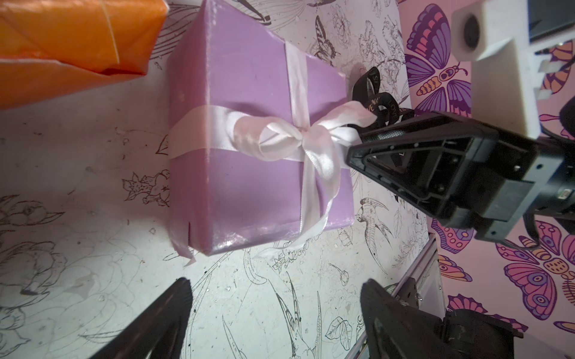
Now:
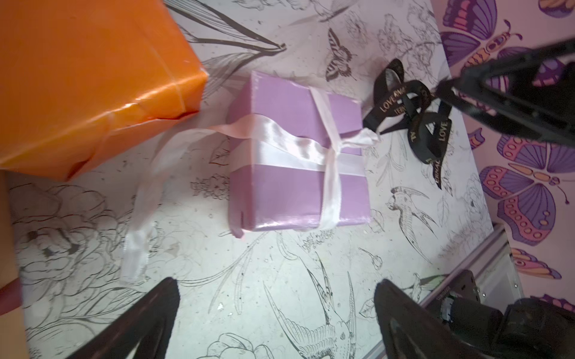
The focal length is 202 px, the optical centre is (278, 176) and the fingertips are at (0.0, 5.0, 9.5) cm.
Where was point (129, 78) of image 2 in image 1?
out of view
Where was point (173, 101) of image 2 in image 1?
[95, 37]
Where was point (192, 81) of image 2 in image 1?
[136, 9]
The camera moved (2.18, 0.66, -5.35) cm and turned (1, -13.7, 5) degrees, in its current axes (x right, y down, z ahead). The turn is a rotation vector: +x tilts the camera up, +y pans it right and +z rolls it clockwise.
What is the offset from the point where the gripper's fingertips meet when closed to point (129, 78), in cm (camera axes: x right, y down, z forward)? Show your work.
In image 1: out of view, so can't triangulate
Estimated depth ≈ 13.3 cm
Right of the camera ≈ -9.8 cm
Down from the camera ≈ -6.0 cm
From the fingertips = (right, down, depth) - fingertips = (-9.8, -6.0, 13.3) - (0.0, 5.0, 9.5) = (-9.8, -11.0, 3.8) cm
Between the fingers? no
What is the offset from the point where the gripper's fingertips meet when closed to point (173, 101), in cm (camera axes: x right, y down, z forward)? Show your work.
In image 1: (95, 37)
Lens distortion: small
With the camera's turn undone = (95, 37) rotated by (-1, 13.7, -5) degrees = (161, 76)
Parallax in y = 76 - 101 = -25 px
Pixels from centre = 76 - 176 = -100 px
Depth = (focal length * move down - pixels from centre * move ahead) / parallax = (202 * 0.66 - (-100) * (-5.35)) / (-25) = (133.32 - 535) / (-25) = -401.68 / (-25) = 16.1 cm
Right of the camera ≈ -8.3 cm
Down from the camera ≈ -5.6 cm
From the fingertips = (right, down, depth) - fingertips = (-8.3, -5.6, 16.1) - (0.0, 5.0, 9.5) = (-8.3, -10.6, 6.6) cm
Between the fingers? no
